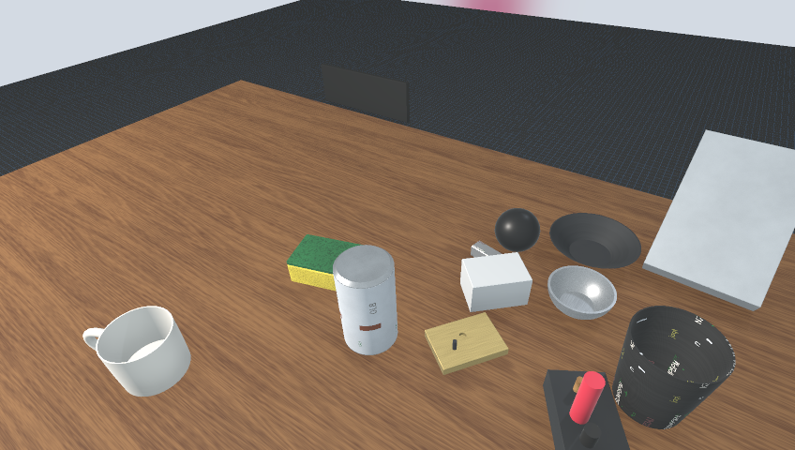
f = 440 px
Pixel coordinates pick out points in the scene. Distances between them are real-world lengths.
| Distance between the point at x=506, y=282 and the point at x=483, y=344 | 8.2 centimeters |
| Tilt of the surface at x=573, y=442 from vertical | 90 degrees |
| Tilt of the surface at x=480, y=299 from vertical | 0 degrees |
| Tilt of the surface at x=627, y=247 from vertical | 50 degrees |
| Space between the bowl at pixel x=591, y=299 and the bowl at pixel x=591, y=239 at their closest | 0.6 centimeters |
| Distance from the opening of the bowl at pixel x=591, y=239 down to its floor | 2.6 centimeters |
